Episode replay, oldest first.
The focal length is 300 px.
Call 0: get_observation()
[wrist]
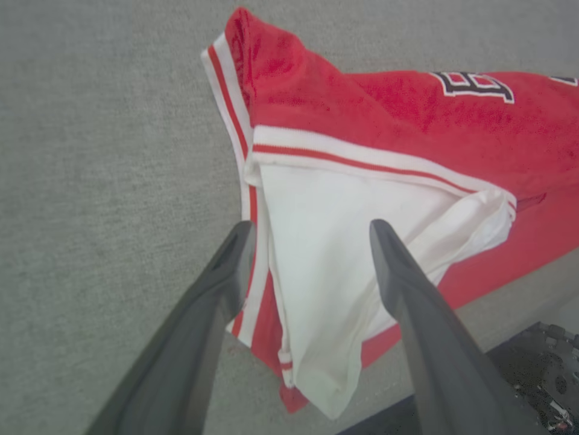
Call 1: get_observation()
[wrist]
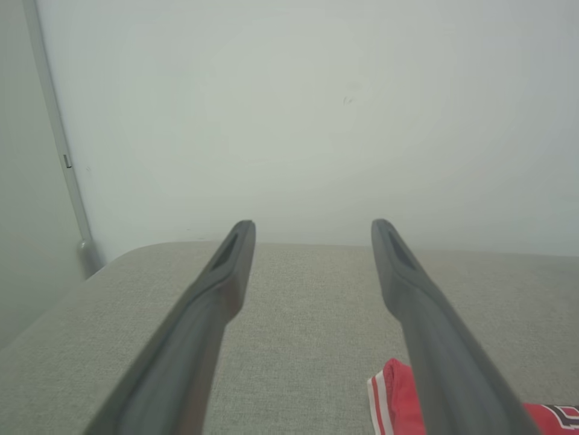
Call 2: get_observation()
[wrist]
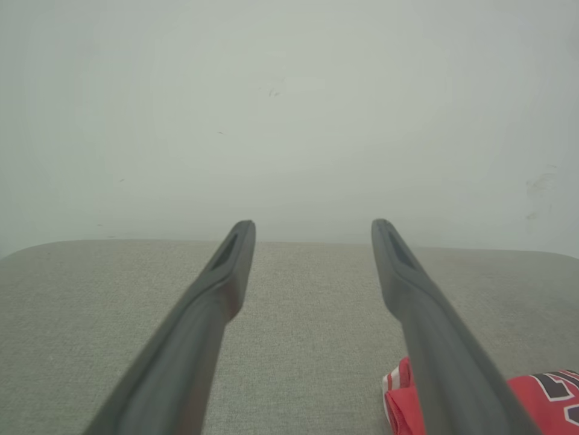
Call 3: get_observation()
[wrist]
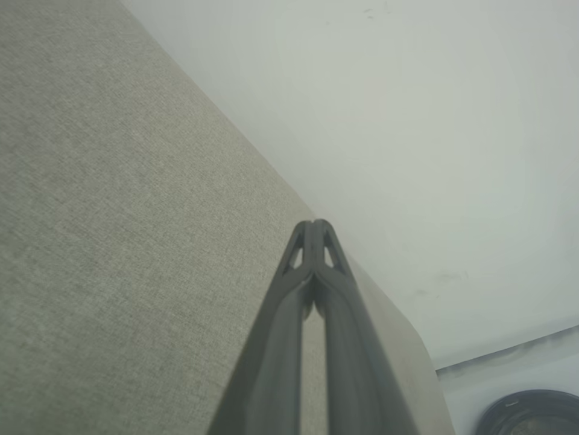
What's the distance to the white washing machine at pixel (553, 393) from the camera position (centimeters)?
roughly 91.1 cm
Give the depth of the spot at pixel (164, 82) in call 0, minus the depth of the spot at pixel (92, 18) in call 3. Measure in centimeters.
-11.6 cm
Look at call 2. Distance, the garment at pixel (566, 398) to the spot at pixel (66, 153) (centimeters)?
roughly 88.7 cm
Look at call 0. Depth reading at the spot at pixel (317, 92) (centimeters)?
roughly 16.3 cm
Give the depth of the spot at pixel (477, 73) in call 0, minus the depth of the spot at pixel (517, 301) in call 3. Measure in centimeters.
-70.2 cm
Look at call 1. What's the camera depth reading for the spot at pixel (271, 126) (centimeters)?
roughly 67.0 cm
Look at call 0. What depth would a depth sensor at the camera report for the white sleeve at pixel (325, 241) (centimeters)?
roughly 16.1 cm
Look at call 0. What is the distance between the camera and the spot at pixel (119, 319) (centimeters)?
roughly 14.5 cm
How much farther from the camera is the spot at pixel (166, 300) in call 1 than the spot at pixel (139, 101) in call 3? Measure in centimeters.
11.9 cm
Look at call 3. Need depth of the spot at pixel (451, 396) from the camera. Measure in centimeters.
roughly 110.4 cm
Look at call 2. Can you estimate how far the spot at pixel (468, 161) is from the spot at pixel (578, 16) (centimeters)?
roughly 41.9 cm
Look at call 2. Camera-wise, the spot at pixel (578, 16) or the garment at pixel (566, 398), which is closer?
the garment at pixel (566, 398)
